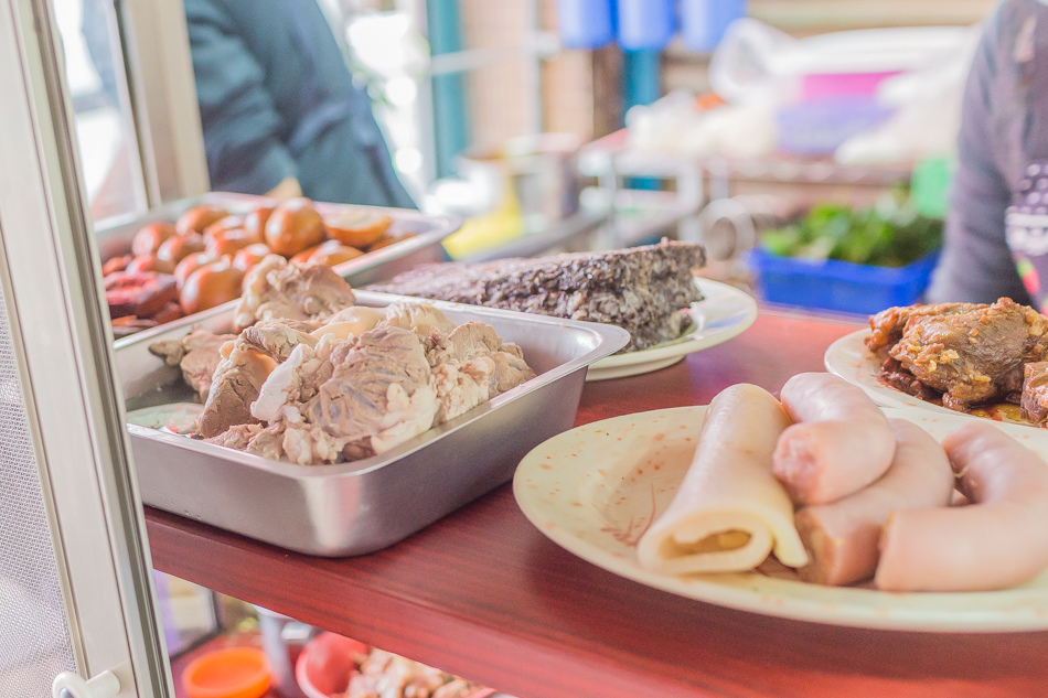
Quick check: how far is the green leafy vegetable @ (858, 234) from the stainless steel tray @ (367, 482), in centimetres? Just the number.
160.2
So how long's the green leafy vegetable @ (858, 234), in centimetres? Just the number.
27.5
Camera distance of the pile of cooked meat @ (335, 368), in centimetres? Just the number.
78.7
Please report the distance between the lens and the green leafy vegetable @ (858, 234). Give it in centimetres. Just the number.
221.7
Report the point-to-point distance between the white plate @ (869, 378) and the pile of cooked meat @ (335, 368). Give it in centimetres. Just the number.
34.0
